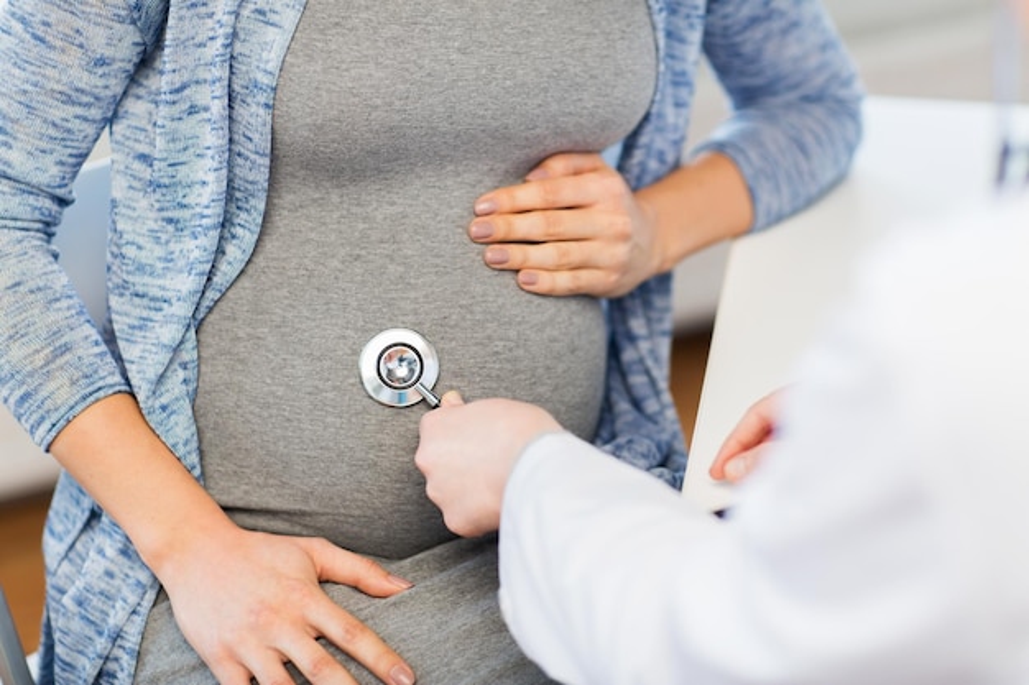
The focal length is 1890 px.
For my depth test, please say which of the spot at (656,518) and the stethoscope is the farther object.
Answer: The stethoscope
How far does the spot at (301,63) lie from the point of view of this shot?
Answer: 103.9cm
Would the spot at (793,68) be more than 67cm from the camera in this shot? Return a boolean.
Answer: True
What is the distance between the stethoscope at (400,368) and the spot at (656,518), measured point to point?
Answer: 27.1cm
